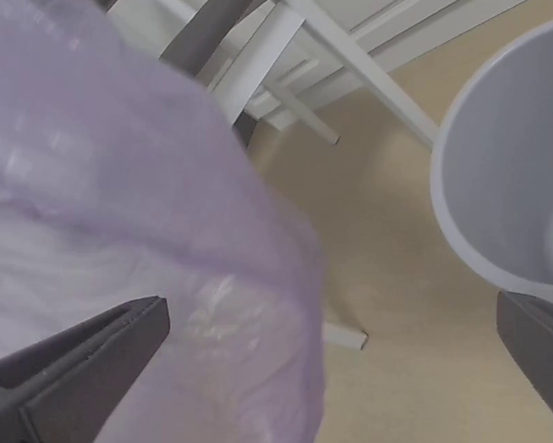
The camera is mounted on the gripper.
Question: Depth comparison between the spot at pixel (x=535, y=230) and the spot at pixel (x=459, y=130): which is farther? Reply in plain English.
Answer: Of the two, the spot at pixel (x=535, y=230) and the spot at pixel (x=459, y=130), the farther is the spot at pixel (x=535, y=230).

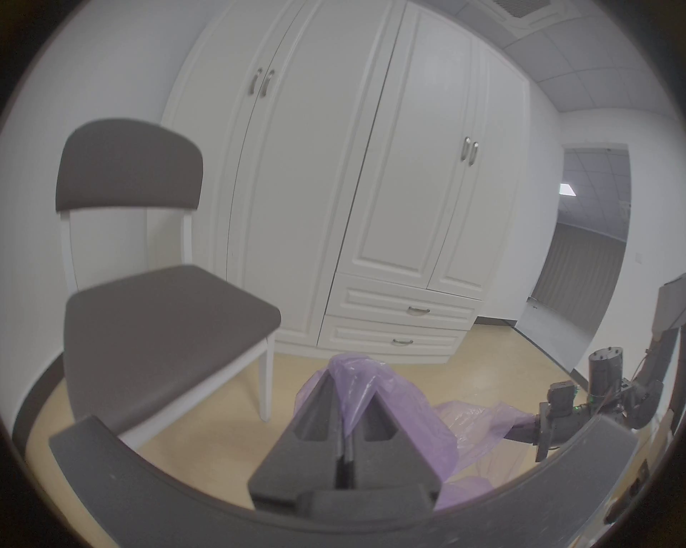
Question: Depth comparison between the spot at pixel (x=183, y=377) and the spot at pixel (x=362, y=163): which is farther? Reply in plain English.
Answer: Of the two, the spot at pixel (x=183, y=377) and the spot at pixel (x=362, y=163), the farther is the spot at pixel (x=362, y=163).

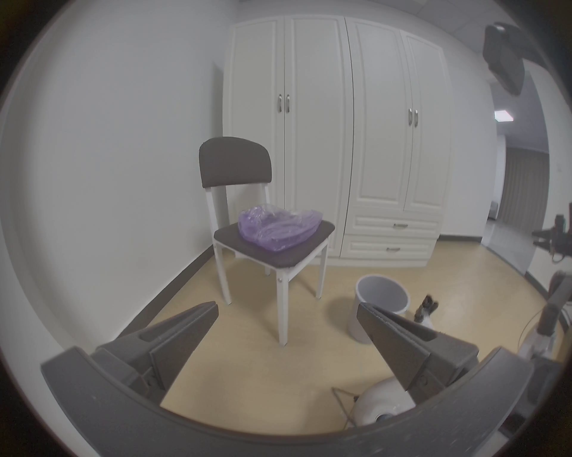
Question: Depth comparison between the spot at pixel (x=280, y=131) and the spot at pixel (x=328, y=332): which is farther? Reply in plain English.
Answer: Of the two, the spot at pixel (x=280, y=131) and the spot at pixel (x=328, y=332), the farther is the spot at pixel (x=280, y=131).

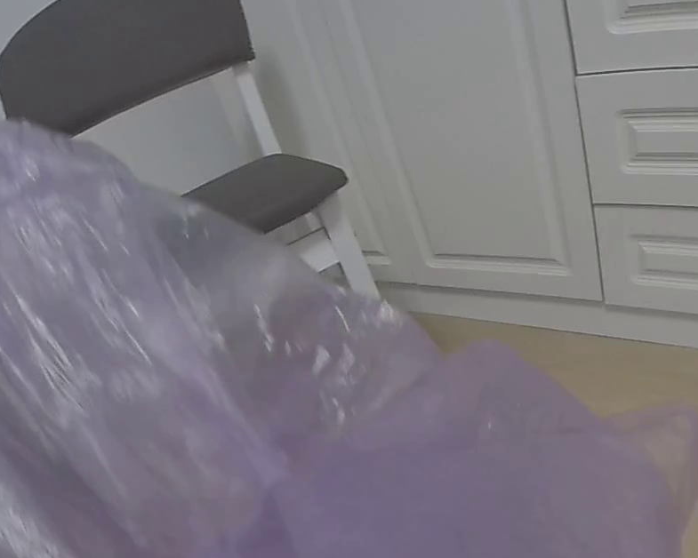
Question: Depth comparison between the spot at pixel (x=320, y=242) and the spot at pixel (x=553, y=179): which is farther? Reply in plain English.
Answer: Of the two, the spot at pixel (x=320, y=242) and the spot at pixel (x=553, y=179), the farther is the spot at pixel (x=553, y=179).

